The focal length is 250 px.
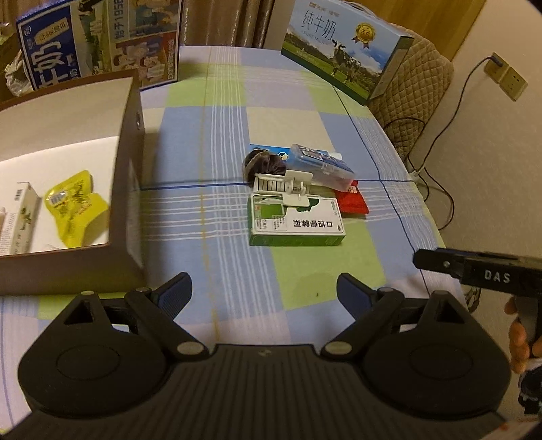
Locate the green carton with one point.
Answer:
[295, 225]

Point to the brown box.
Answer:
(132, 190)

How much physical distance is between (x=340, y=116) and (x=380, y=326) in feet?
1.609

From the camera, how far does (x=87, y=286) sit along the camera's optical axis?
197mm

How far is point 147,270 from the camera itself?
25.4cm

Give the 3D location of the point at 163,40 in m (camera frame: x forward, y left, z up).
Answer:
(0.338, 0.177, 0.305)

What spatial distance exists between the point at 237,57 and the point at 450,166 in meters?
0.812

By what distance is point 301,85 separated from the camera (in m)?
0.513

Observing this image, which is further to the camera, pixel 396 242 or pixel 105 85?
pixel 396 242

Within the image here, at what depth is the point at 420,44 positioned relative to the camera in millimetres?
544

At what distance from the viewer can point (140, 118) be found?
0.295m

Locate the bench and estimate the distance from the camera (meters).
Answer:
[220, 257], 0.281 meters

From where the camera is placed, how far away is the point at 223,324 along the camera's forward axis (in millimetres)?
242

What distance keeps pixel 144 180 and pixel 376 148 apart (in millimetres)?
414

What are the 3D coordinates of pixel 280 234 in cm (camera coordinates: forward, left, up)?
(27.9, -1.8, -2.3)

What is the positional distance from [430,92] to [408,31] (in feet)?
0.848

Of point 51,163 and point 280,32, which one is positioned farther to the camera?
point 280,32

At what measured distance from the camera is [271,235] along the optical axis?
279mm

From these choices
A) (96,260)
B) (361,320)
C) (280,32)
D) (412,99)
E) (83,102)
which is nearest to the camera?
(361,320)

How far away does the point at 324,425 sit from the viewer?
3.5 cm
